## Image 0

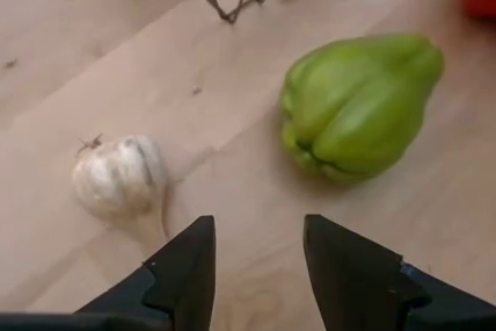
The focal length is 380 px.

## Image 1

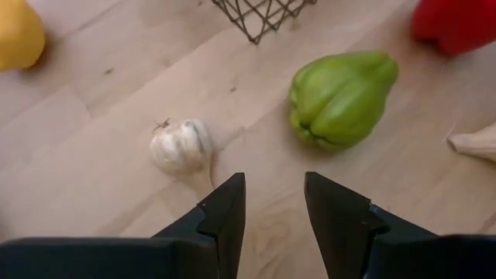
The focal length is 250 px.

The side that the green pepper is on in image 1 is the right.
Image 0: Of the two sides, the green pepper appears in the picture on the right.
